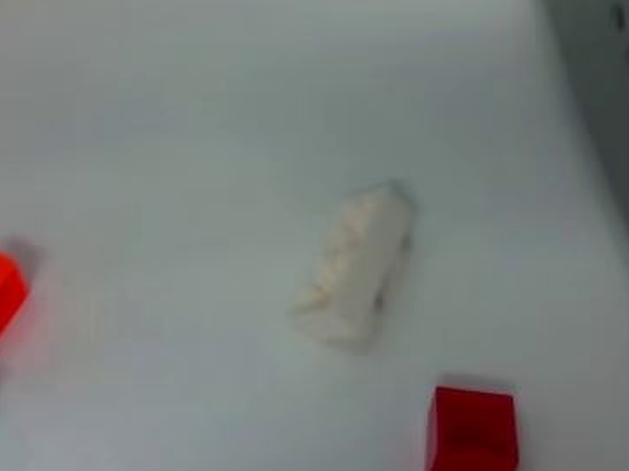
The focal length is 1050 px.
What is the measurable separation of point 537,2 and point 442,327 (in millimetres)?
87

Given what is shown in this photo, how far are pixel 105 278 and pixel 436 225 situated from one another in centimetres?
7.3

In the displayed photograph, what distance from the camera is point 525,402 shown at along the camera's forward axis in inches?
8.51

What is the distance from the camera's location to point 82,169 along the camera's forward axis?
0.233 m

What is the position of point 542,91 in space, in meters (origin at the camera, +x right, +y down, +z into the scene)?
(0.053, -0.033, 0.250)

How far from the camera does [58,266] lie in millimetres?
223

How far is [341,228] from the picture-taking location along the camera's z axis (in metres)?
0.226

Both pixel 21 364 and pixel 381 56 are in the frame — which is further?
pixel 381 56

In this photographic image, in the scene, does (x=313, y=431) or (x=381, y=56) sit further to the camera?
(x=381, y=56)

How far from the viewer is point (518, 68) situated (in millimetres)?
252

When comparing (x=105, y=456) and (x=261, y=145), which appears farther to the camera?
(x=261, y=145)

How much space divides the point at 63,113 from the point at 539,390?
0.121 metres

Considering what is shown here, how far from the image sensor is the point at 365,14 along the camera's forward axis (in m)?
0.256

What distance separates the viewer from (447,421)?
0.670ft

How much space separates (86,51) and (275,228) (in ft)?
0.208

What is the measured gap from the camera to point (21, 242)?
0.225 meters

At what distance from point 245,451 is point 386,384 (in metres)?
0.032

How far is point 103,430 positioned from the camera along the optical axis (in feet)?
0.682

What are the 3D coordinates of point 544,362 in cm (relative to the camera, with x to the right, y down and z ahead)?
(4.8, 2.6, 22.0)

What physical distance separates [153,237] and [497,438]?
84 mm

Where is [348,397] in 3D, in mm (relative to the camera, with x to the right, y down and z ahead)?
(7, 33, 214)
